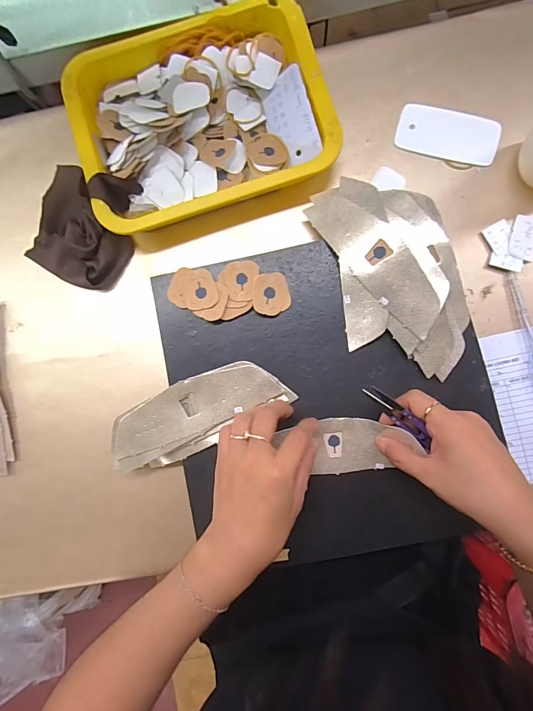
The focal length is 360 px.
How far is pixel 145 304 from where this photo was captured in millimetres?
393

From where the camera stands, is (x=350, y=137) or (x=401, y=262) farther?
(x=350, y=137)

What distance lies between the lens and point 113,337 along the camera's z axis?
1.284ft

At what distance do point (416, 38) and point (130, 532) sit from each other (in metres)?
0.611

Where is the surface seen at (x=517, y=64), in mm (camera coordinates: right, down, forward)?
(266, -307, 380)

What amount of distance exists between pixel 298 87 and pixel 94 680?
1.812 ft

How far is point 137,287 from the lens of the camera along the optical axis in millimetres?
395

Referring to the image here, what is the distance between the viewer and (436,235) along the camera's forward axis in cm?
33.9

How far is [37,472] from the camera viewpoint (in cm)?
38.7

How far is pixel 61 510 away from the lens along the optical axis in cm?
38.4

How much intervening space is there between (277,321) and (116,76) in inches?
12.51

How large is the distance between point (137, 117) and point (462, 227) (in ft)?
1.153

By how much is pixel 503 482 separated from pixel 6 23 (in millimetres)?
647

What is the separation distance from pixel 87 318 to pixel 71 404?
9.5 centimetres

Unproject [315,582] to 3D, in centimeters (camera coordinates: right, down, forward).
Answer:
(4.8, 22.2, 35.1)

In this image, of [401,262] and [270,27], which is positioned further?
[270,27]

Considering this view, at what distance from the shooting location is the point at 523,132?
1.204ft

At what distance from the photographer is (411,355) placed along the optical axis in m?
0.340

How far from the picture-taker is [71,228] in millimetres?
378

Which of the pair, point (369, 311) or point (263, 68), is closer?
point (369, 311)

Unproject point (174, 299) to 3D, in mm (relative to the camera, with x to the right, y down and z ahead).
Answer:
(-93, -56, 363)
